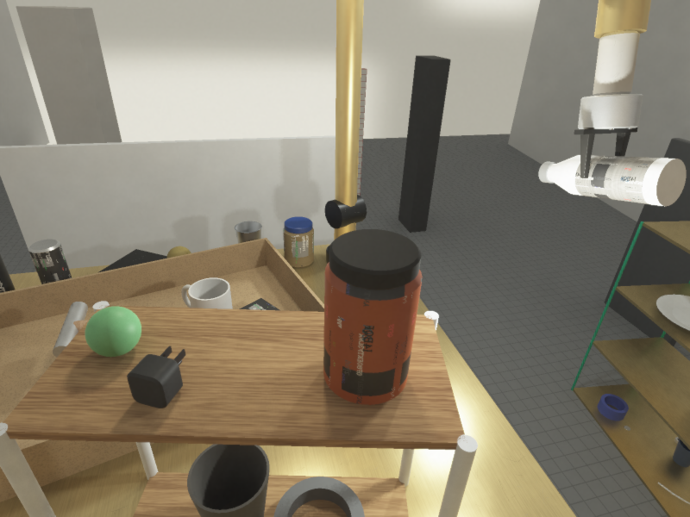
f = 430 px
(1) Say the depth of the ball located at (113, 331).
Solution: 35.1 centimeters.
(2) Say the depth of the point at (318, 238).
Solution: 152.6 centimeters.
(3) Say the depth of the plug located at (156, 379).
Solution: 31.1 centimeters.
